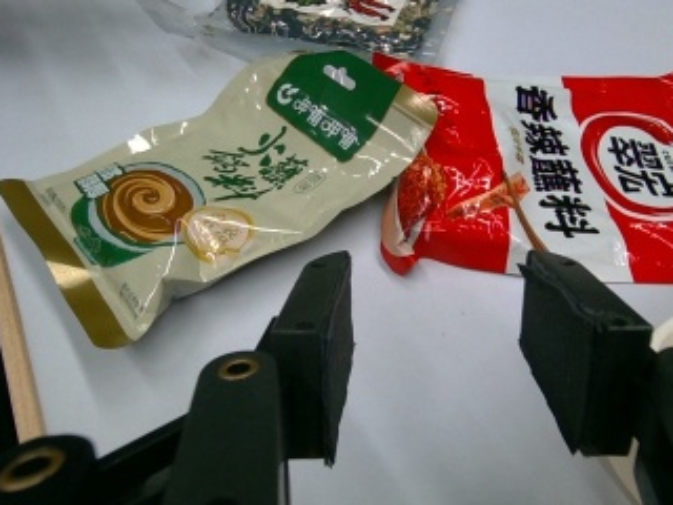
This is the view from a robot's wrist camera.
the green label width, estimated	1.8 inches
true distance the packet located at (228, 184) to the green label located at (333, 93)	2.8 inches
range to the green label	9.4 inches
